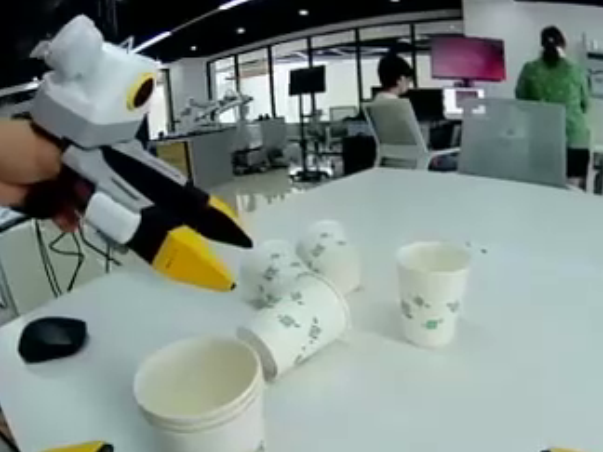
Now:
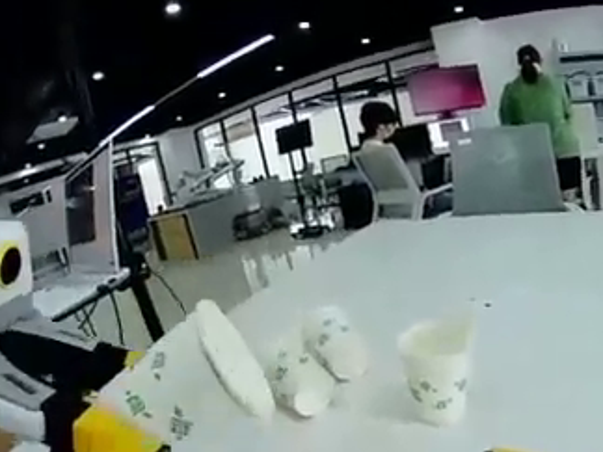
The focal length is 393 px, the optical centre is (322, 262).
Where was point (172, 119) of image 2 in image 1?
[186, 48]
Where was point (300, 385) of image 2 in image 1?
[289, 288]
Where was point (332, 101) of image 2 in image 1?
[351, 53]
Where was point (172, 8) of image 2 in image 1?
out of view
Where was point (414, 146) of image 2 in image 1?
[426, 108]
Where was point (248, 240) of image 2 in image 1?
[245, 176]
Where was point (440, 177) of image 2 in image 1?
[447, 142]
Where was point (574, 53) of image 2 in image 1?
[602, 51]
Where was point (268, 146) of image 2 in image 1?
[280, 86]
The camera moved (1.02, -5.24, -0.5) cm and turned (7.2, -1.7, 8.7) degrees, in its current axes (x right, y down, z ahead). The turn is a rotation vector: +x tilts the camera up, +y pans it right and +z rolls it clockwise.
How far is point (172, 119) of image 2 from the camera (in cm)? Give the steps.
Same point in image 1: (186, 48)
Lens distortion: too large to triangulate
Depth by eye ~ 547.8 cm
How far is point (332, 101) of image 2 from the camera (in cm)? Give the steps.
Same point in image 1: (351, 53)
Lens distortion: too large to triangulate
Depth by eye ~ 548.4 cm
